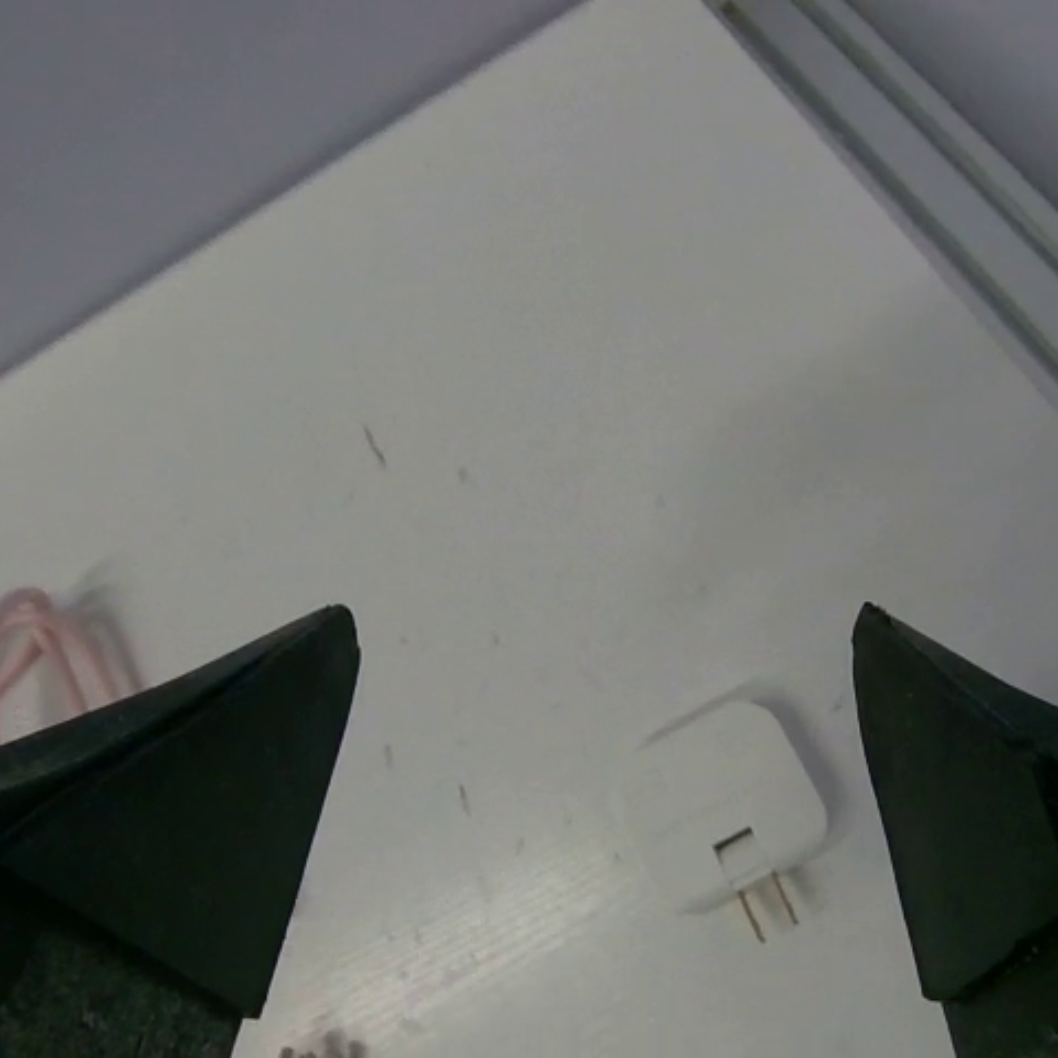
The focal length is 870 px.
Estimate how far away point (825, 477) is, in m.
0.343
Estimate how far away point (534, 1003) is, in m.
0.303
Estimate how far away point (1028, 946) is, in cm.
8.2
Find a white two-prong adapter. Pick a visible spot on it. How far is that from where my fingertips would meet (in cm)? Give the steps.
Where the fingertips would meet: pixel (599, 632), depth ≈ 14.9 cm
White two-prong adapter: pixel (724, 814), depth ≈ 30.9 cm
Ahead = object depth - fingertip depth = 30.9 - 14.9 = 16.0 cm
Right of the fingertips ≈ 3.9 cm
Down from the fingertips ≈ 8.5 cm
Straight-line distance = √(ahead² + right² + down²) = √(16.0² + 3.9² + 8.5²) = 18.5 cm
